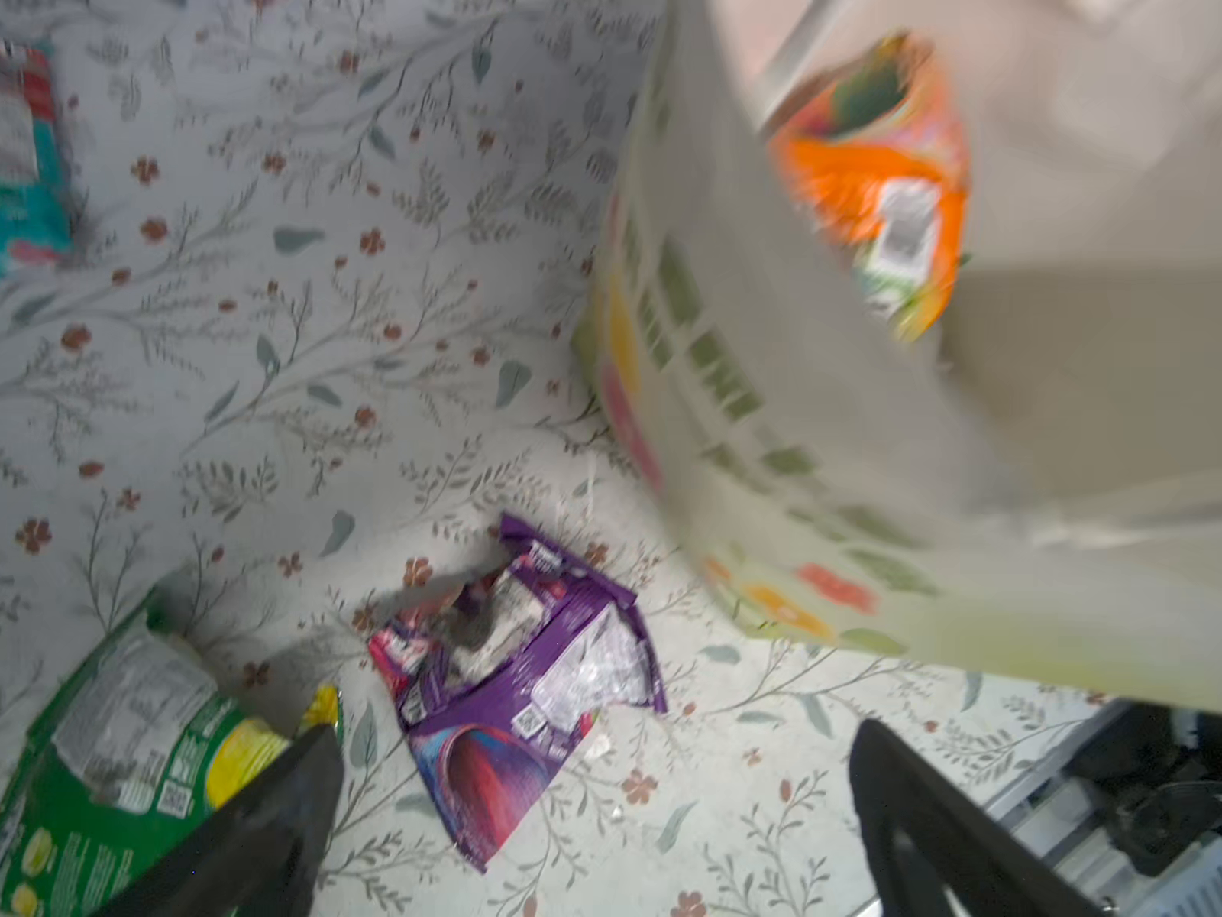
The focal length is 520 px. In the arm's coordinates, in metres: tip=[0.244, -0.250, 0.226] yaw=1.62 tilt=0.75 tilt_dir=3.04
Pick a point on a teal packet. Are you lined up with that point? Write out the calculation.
Teal packet: at (0, 183)
Going straight down, the gripper lands at: (542, 669)
Gap right in the image ≈ -0.292 m
Gap up in the image ≈ 0.232 m
Image right, in the arm's axes = (cos(yaw), sin(yaw)) = (cos(1.62), sin(1.62)) = (-0.049, 0.999)
Image up, in the arm's axes = (-sin(yaw), cos(yaw)) = (-0.999, -0.049)
Move = gap right × image right + gap up × image up = -0.292 × (-0.049, 0.999) + 0.232 × (-0.999, -0.049) = (-0.217, -0.303) m
Goal = tip + move = (0.244, -0.250) + (-0.217, -0.303) = (0.027, -0.553) m
Length of the move = √((-0.217)² + (-0.303)²) = 0.373 m
Lined up (within 0.02 m)? 0.373 ≥ 0.02, so no
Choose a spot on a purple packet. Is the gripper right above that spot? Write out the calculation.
Purple packet: at (504, 660)
Going straight down, the gripper lands at: (542, 669)
Gap right in the image ≈ -0.018 m
Gap up in the image ≈ 0.004 m
Image right, in the arm's axes = (cos(yaw), sin(yaw)) = (cos(1.62), sin(1.62)) = (-0.049, 0.999)
Image up, in the arm's axes = (-sin(yaw), cos(yaw)) = (-0.999, -0.049)
Move = gap right × image right + gap up × image up = -0.018 × (-0.049, 0.999) + 0.004 × (-0.999, -0.049) = (-0.003, -0.018) m
Goal = tip + move = (0.244, -0.250) + (-0.003, -0.018) = (0.241, -0.268) m
Length of the move = √((-0.003)² + (-0.018)²) = 0.018 m
Lined up (within 0.02 m)? 0.018 < 0.02, so yes
